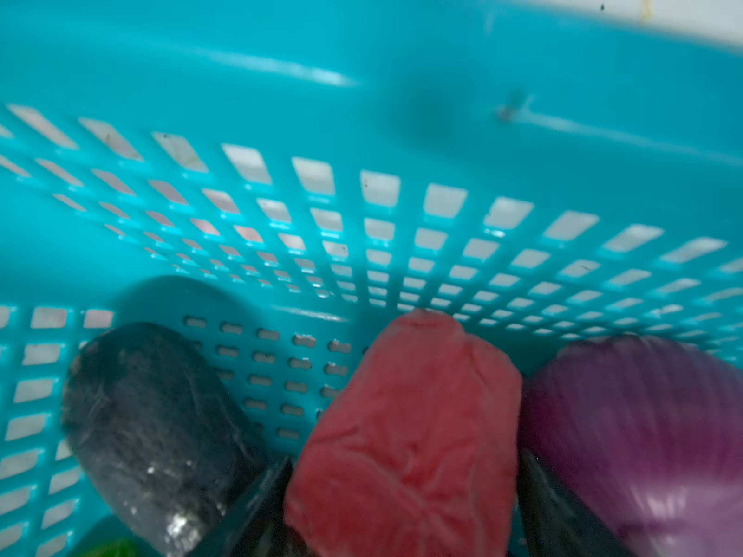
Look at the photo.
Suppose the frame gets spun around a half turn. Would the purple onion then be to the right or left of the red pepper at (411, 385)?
Left.
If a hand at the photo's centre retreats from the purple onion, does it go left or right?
Left.
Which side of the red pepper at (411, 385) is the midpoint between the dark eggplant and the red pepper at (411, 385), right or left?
Left.
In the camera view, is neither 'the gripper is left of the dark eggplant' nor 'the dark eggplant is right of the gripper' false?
No.
